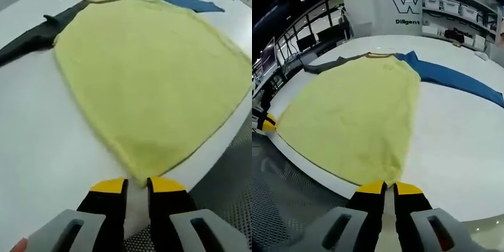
<question>What's the 3D distance the pale yellow knit garment seen at (151, 74) to the point at (126, 185)? Measure in inches. Digits only.</question>
<answer>5.4</answer>
<question>Which is farther from the spot the photo was taken from, the pale yellow knit garment seen at (151, 74) or the point at (124, 34)?</question>
<answer>point at (124, 34)</answer>
<question>camera to the point at (126, 185) distance pls
Measure in inches. Digits only.</question>
<answer>4.0</answer>
<question>Let me know the depth of the point at (90, 77). Measure in inches. Digits only.</question>
<answer>6.6</answer>
<question>If I'm looking through this camera, how far away is the point at (243, 126)? Measure in inches. Digits only.</question>
<answer>5.9</answer>
<question>I need the depth offset of the point at (123, 42) relative to the point at (100, 166), please. Measure in inches. Digits only.</question>
<answer>2.4</answer>
<question>Camera-to-point at (157, 124) range? Measure in inches. Digits only.</question>
<answer>5.8</answer>
